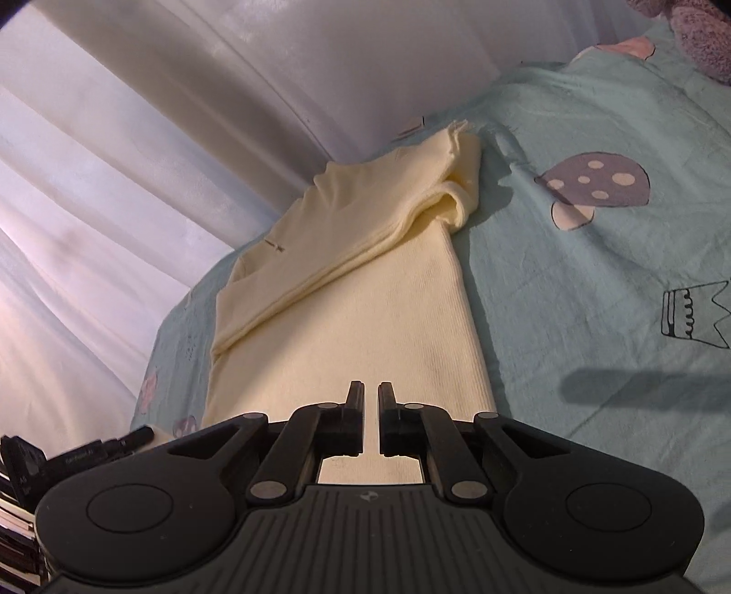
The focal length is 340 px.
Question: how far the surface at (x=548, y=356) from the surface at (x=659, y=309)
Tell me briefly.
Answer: Best guess: 7.3 cm.

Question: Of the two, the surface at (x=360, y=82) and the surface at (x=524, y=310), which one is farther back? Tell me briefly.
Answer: Probably the surface at (x=360, y=82).

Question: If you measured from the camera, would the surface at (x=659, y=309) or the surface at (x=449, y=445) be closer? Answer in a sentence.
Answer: The surface at (x=449, y=445) is closer.

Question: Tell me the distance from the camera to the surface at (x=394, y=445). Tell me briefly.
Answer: Around 9.2 cm.

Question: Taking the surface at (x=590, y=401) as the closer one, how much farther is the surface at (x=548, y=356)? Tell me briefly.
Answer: Close to 2.8 cm.

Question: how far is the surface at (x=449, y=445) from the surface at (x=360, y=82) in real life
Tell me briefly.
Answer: 55.4 cm

